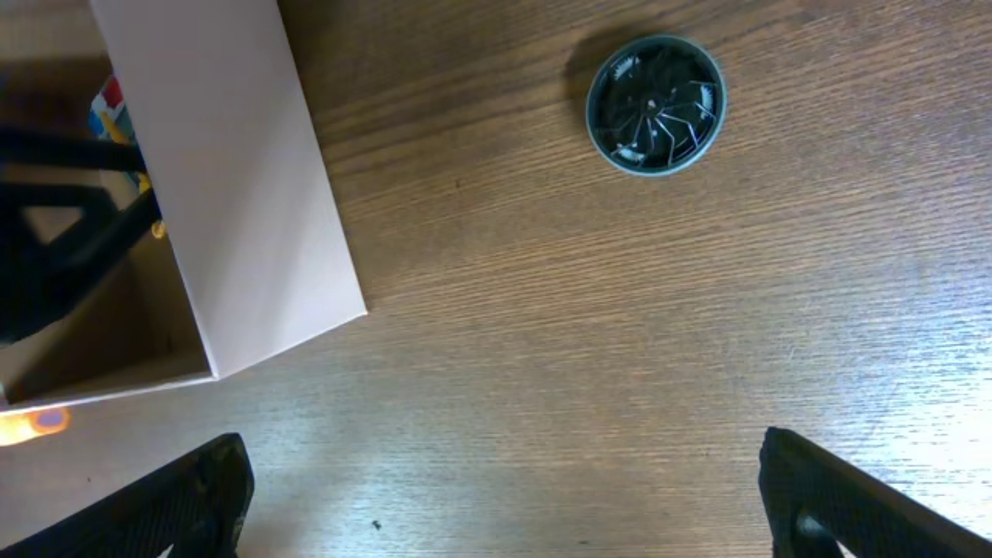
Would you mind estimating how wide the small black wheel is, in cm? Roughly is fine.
5
